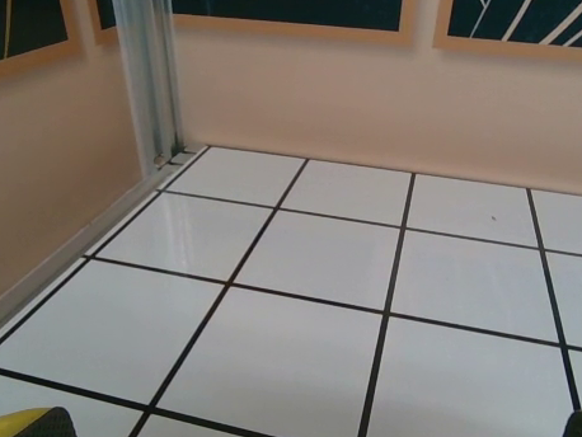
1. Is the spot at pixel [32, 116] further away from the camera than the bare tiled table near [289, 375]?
Yes.
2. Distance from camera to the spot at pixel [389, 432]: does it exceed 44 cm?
No.
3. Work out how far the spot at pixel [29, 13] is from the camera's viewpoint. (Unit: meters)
~0.374 m.
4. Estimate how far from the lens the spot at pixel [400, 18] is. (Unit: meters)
~0.438 m.
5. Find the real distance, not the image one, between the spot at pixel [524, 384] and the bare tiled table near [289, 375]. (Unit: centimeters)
~12.0 cm.
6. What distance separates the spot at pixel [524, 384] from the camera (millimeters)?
~246 mm.
